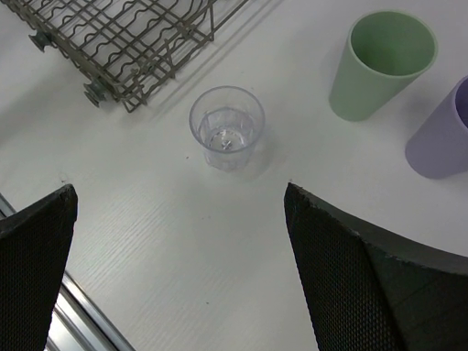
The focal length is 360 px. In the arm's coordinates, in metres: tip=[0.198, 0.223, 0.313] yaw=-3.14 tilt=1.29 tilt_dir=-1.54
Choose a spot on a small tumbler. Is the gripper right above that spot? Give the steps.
Small tumbler: at (226, 117)
Going straight down, the gripper lands at: (207, 265)
Gap right in the picture ≈ 0.032 m
Gap up in the picture ≈ 0.185 m
Picture right, in the arm's axes = (cos(yaw), sin(yaw)) = (cos(-3.14), sin(-3.14)) = (-1.000, -0.002)
Picture up, in the arm's axes = (-sin(yaw), cos(yaw)) = (0.002, -1.000)
Move = gap right × picture right + gap up × picture up = 0.032 × (-1.000, -0.002) + 0.185 × (0.002, -1.000) = (-0.032, -0.185) m
Target = tip + move = (0.198, 0.223) + (-0.032, -0.185) = (0.166, 0.038) m
Distance to move = √((-0.032)² + (-0.185)²) = 0.188 m
Lined up (within 0.02 m)? 0.188 ≥ 0.02, so no
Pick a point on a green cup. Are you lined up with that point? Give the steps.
Green cup: at (391, 47)
Going straight down, the gripper lands at: (207, 265)
Gap right in the picture ≈ 0.225 m
Gap up in the picture ≈ 0.227 m
Picture right, in the arm's axes = (cos(yaw), sin(yaw)) = (cos(-3.14), sin(-3.14)) = (-1.000, -0.002)
Picture up, in the arm's axes = (-sin(yaw), cos(yaw)) = (0.002, -1.000)
Move = gap right × picture right + gap up × picture up = 0.225 × (-1.000, -0.002) + 0.227 × (0.002, -1.000) = (-0.225, -0.227) m
Target = tip + move = (0.198, 0.223) + (-0.225, -0.227) = (-0.027, -0.004) m
Distance to move = √((-0.225)² + (-0.227)²) = 0.320 m
Lined up (within 0.02 m)? 0.320 ≥ 0.02, so no
